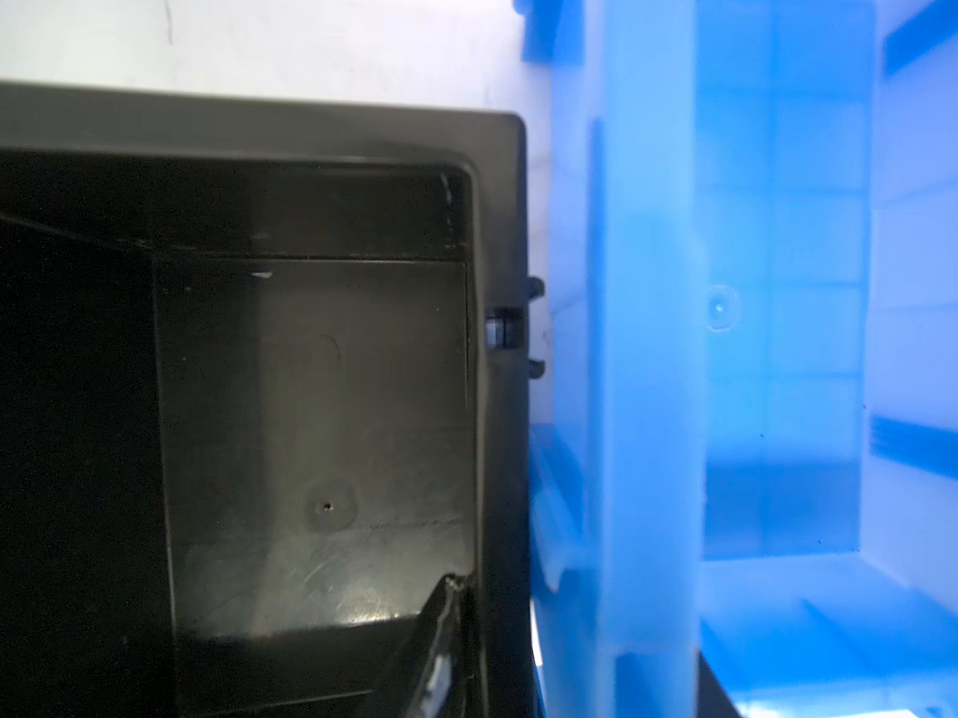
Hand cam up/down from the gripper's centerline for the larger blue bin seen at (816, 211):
up
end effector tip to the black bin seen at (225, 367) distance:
11.6 centimetres
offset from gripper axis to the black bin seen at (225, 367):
left by 9.8 centimetres and up by 2.5 centimetres
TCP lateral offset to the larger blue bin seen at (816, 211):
right by 11.3 centimetres
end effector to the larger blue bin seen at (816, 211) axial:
10.1 centimetres
